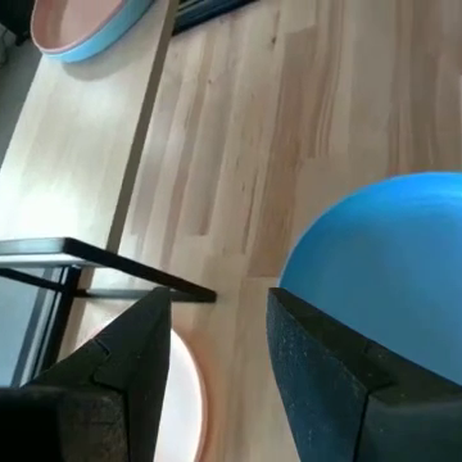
### left or right for the blue plate seen at column 444, row 262
The answer is right.

### What's the camera's distance to the blue plate seen at column 444, row 262, in millimetres?
Looks like 291 millimetres.

